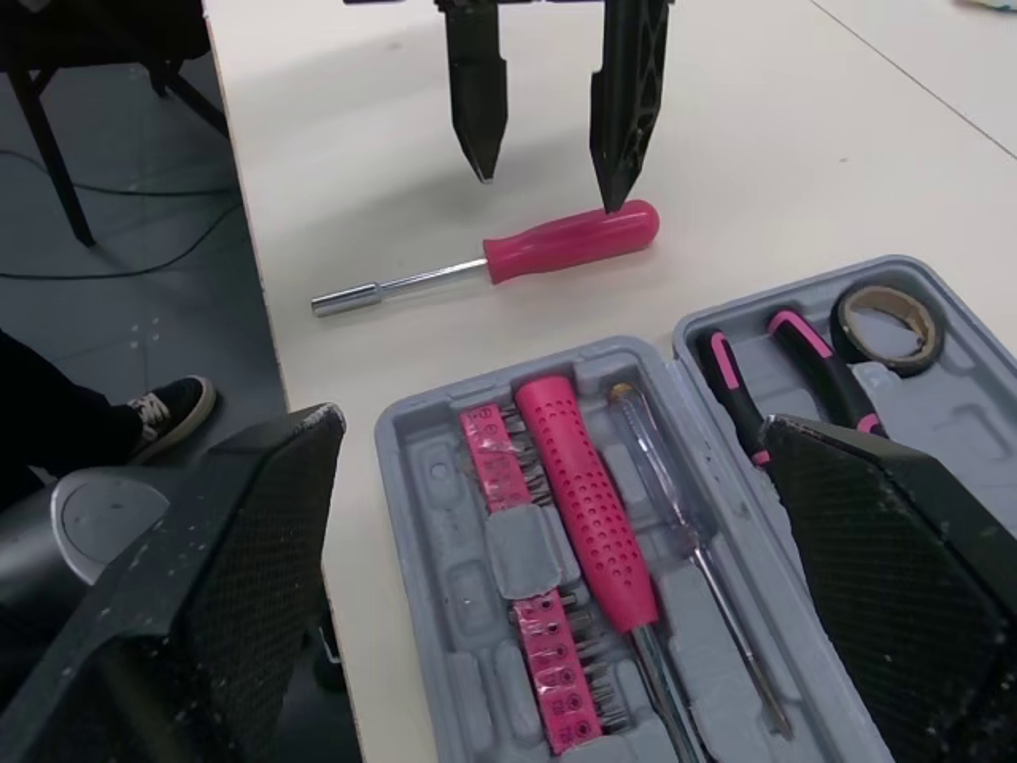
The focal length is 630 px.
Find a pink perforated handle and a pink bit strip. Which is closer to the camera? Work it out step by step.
Pink perforated handle: at (588, 237), depth ≈ 30.2 cm
Pink bit strip: at (556, 674), depth ≈ 19.9 cm
Comparison: 19.9 < 30.2
Closer: pink bit strip
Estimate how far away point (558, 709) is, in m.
0.194
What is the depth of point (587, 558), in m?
0.218
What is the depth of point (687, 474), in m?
0.233
